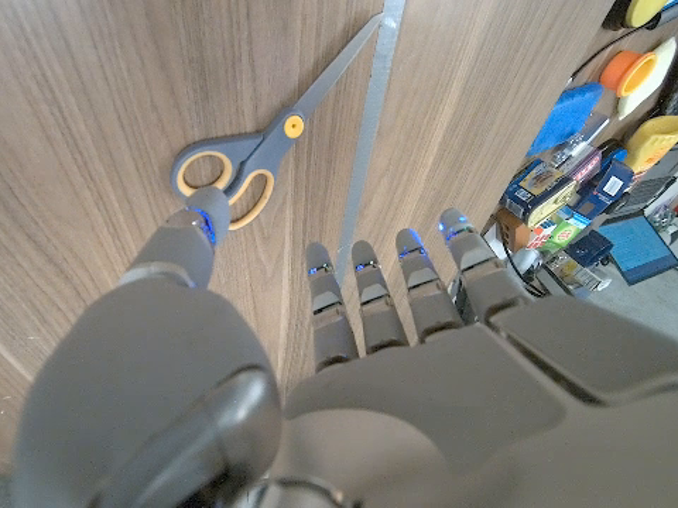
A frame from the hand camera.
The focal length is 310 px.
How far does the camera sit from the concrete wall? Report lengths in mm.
I can't answer that: there isn't a concrete wall in the photo.

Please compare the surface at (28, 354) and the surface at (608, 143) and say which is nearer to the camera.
The surface at (28, 354).

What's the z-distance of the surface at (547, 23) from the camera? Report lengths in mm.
About 330 millimeters.

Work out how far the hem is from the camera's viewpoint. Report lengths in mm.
I'd need a view that shows the hem, and this one doesn't.

